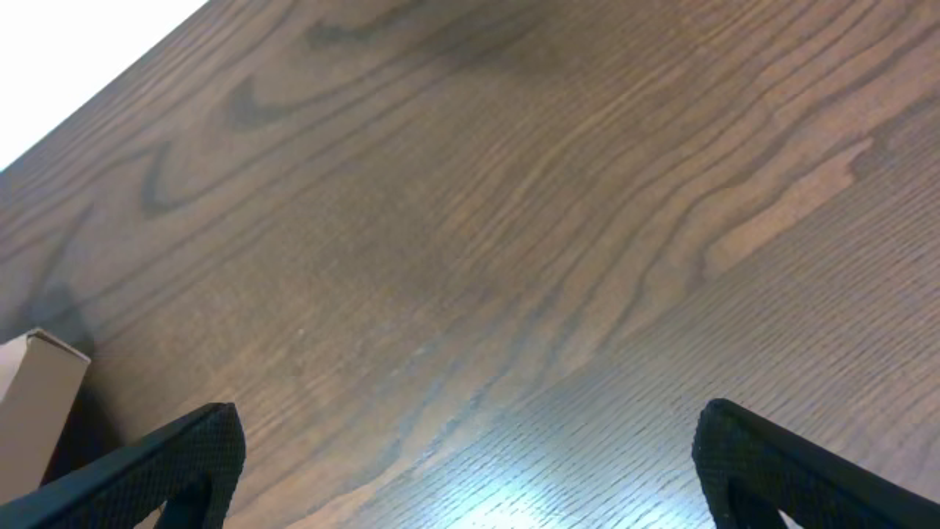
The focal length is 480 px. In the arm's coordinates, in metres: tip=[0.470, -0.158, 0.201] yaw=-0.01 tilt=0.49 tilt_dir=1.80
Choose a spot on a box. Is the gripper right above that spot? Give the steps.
Box: at (44, 366)
Going straight down, the gripper lands at: (508, 334)
Error right in the image ≈ -0.294 m
Error up in the image ≈ -0.023 m
Image right, in the arm's axes = (cos(yaw), sin(yaw)) = (cos(-0.01), sin(-0.01)) = (1.000, -0.010)
Image up, in the arm's axes = (-sin(yaw), cos(yaw)) = (0.010, 1.000)
Move = error right * image right + error up * image up = -0.294 * (1.000, -0.010) + (-0.023) * (0.010, 1.000) = (-0.294, -0.020) m
Target = tip + move = (0.470, -0.158) + (-0.294, -0.020) = (0.176, -0.178) m
Distance to move = sqrt((-0.294)^2 + (-0.020)^2) = 0.295 m
Lined up (within 0.02 m)? 0.295 >= 0.02, so no
